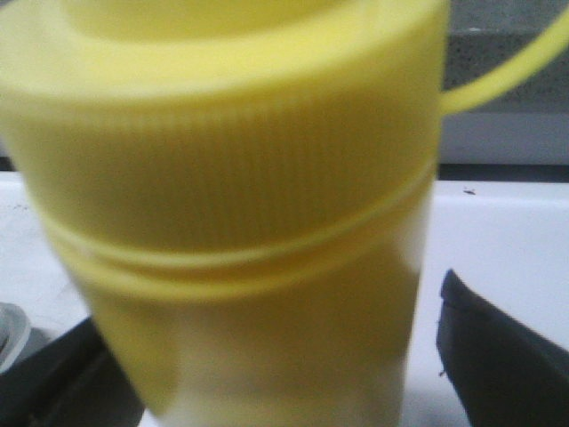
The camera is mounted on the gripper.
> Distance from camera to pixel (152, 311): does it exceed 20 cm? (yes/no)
no
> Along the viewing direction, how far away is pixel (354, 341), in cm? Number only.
13.1
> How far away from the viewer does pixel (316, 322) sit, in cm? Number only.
12.3
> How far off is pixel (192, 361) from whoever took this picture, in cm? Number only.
11.6
